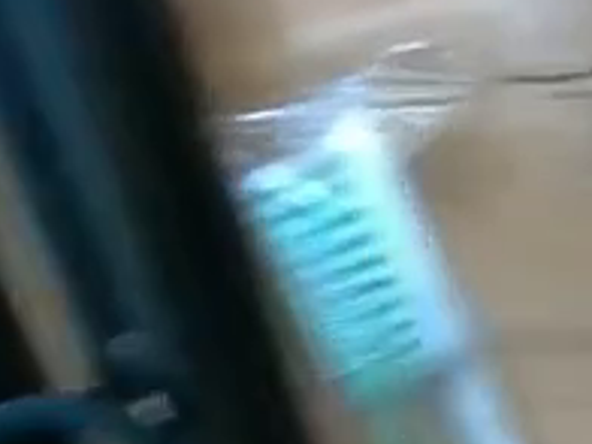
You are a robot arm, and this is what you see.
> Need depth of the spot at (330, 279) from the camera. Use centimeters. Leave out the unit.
13.5
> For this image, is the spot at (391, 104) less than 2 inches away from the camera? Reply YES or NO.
NO
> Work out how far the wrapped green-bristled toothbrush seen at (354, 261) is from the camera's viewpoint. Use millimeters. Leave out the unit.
131
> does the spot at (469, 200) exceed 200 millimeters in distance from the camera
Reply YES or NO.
NO
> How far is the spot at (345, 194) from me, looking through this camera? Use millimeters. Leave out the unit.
128
